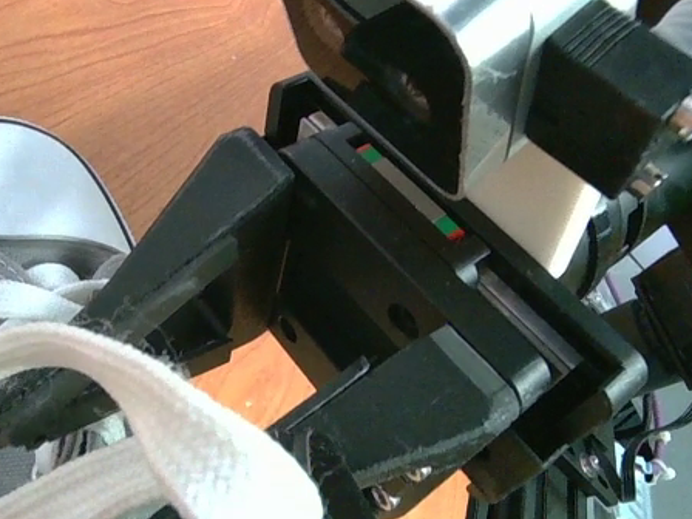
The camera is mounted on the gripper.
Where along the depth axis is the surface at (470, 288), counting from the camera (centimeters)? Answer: 11.0 cm
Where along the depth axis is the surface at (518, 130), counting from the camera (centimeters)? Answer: 8.8 cm
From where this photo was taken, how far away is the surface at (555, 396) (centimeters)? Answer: 11.8 cm
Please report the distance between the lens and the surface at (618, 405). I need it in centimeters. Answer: 11.0 cm
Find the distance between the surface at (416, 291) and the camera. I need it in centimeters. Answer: 11.0 cm
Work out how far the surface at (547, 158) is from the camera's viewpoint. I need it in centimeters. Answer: 10.3 cm
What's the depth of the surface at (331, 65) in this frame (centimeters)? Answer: 10.7 cm
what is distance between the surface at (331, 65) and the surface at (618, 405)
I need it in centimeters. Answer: 7.8 cm
